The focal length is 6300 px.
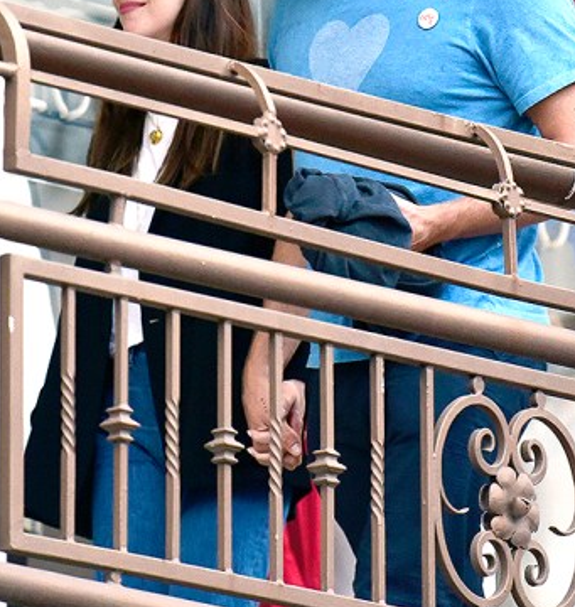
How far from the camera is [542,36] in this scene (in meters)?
11.0

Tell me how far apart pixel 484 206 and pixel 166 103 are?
43.1 inches

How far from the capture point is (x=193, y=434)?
36.1 ft

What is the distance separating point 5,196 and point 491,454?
2.84 m

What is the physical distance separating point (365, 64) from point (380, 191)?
79 cm

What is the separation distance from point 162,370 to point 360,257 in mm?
848

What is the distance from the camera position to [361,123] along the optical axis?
1027cm

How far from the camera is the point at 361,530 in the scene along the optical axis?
1090 centimetres

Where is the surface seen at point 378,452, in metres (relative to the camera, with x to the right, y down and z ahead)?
(0.14, 0.23, 9.92)

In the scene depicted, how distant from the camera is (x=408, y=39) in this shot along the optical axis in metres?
11.2

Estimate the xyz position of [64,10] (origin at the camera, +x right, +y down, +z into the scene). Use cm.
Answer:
(-52, -68, 1461)

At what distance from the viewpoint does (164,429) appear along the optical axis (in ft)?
35.1

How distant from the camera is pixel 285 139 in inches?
393

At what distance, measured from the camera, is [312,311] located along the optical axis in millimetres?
11344

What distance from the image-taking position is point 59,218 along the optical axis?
9452 mm

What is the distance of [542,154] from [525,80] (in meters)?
0.41

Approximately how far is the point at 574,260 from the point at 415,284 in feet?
18.0

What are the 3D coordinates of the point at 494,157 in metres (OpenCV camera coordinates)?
(0.34, -0.24, 10.48)
